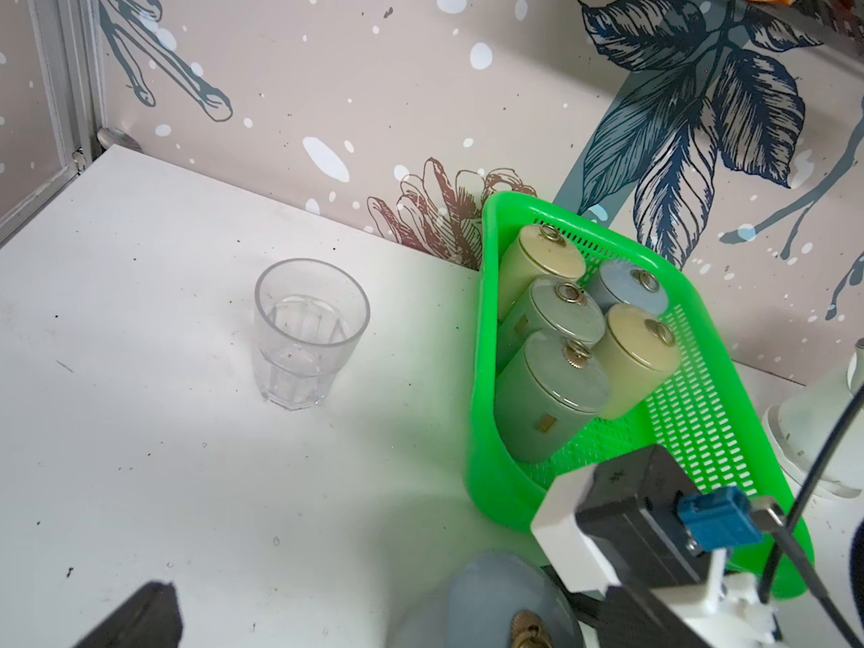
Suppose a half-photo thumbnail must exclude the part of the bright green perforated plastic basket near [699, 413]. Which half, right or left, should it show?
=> left
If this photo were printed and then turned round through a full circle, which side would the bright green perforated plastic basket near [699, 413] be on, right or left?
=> right
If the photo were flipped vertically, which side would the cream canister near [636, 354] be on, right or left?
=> right
